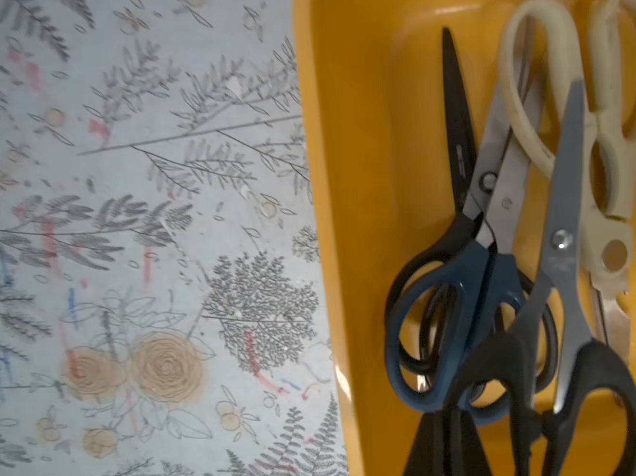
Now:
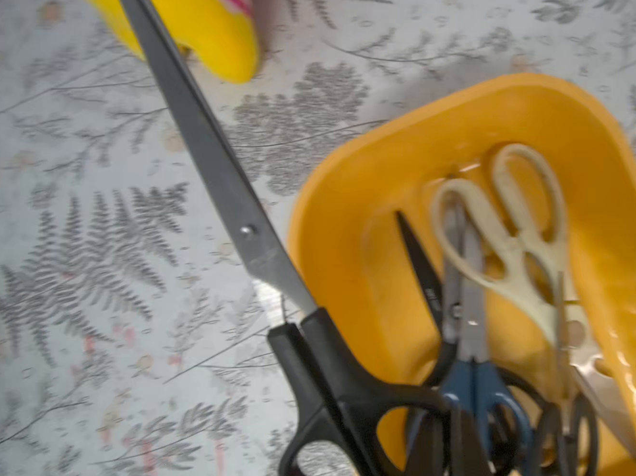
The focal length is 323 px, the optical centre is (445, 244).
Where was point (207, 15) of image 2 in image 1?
out of view
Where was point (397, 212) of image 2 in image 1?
[445, 30]
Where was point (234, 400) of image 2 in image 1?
[176, 206]
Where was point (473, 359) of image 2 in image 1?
[494, 246]
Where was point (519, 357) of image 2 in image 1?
[537, 262]
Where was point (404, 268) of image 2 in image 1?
[434, 109]
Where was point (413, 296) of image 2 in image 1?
[436, 149]
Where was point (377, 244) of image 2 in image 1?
[408, 65]
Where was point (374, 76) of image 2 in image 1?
out of view
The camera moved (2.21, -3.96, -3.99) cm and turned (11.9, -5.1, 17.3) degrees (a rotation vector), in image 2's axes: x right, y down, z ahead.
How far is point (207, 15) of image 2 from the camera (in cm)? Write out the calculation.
In image 1: out of view, so can't triangulate
Estimated depth: about 17.4 cm
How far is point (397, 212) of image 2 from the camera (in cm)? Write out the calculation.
In image 1: (445, 30)
Lens distortion: small, but non-square pixels can throw off triangulation
Estimated depth: about 20.7 cm
